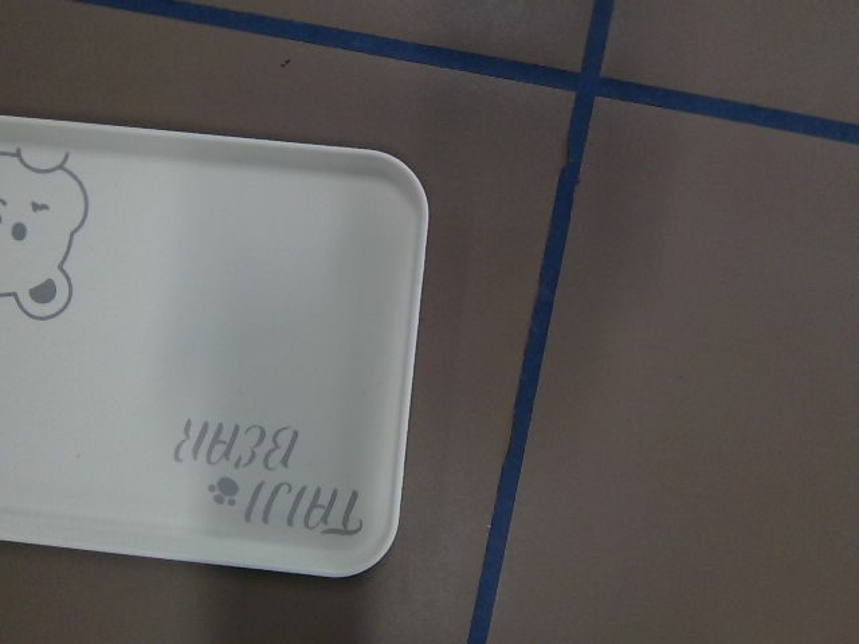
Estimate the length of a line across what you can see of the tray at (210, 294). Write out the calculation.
True span ≈ 22.7 cm
Edges: (177, 558), (217, 138)
Apparent span = √((217 - 177)² + (558 - 138)²) = 422 px
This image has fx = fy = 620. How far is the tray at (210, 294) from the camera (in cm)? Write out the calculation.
Depth = focal length × true span / apparent span = 620 × 22.7 / 422 = 33.4 cm
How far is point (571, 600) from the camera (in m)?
0.337
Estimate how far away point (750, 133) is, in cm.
32.6
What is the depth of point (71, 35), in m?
0.330
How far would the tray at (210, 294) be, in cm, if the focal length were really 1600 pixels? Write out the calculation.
Depth = focal length × true span / apparent span = 1600 × 22.7 / 422 = 86.1 cm
